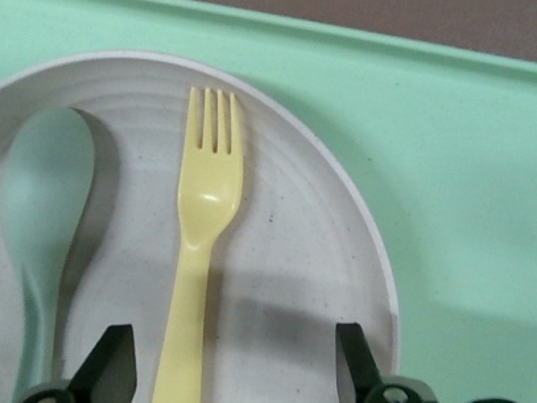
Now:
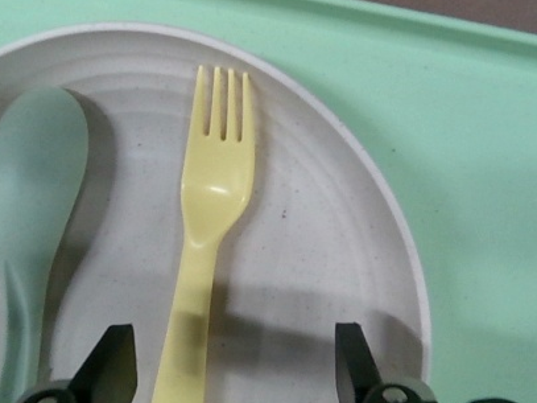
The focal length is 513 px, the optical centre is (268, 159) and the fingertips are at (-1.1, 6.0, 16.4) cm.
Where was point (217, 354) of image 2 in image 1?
[212, 346]
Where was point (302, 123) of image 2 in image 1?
[285, 137]
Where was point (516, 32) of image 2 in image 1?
[476, 53]
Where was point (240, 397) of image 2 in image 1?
[234, 384]
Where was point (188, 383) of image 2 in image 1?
[186, 372]
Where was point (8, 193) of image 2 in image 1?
[23, 203]
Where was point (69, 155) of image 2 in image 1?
[77, 167]
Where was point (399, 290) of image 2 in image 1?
[373, 286]
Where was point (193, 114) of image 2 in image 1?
[187, 129]
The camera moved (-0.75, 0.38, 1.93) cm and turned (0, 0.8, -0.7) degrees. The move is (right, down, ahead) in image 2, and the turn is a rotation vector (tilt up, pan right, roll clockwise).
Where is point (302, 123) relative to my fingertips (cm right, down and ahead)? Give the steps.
Match in image 1: (285, 137)
Lens distortion: small
With the camera's turn undone = (285, 137) rotated by (0, -0.8, 0.7) degrees = (278, 137)
Parallax in x = 278 - 302 = -24 px
Pixels from centre = 278 - 268 = 10 px
Depth = (focal length · move right - pixels from centre · move ahead) / parallax = (513 · (-0.75) - 10 · 1.93) / (-24) = (-384.75 - 19.3) / (-24) = -404.05 / (-24) = 16.8 cm
Right of the camera = (x - centre x) · depth / focal length = (302 - 268) · 16.8 / 513 = 1.1 cm
Down from the camera = (y - centre y) · depth / focal length = (123 - 159) · 16.8 / 513 = -1.2 cm
Offset = (right, down, depth) - fingertips = (1.1, -1.2, 16.8) - (-1.1, 6.0, 16.4) = (2.2, -7.2, 0.4) cm
Is that point where the fingertips would close? no
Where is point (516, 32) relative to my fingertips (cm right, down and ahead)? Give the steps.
Match in image 1: (476, 53)
Lens distortion: small
With the camera's turn undone = (476, 53) rotated by (0, -0.8, 0.7) degrees = (469, 56)
Parallax in x = 469 - 516 = -47 px
Pixels from centre = 469 - 268 = 201 px
Depth = (focal length · move right - pixels from centre · move ahead) / parallax = (513 · (-0.75) - 201 · 1.93) / (-47) = (-384.75 - 387.93) / (-47) = -772.68 / (-47) = 16.4 cm
Right of the camera = (x - centre x) · depth / focal length = (516 - 268) · 16.4 / 513 = 7.9 cm
Down from the camera = (y - centre y) · depth / focal length = (32 - 159) · 16.4 / 513 = -4.1 cm
Offset = (right, down, depth) - fingertips = (7.9, -4.1, 16.4) - (-1.1, 6.0, 16.4) = (9.0, -10.1, 0.0) cm
Is that point where the fingertips would close? no
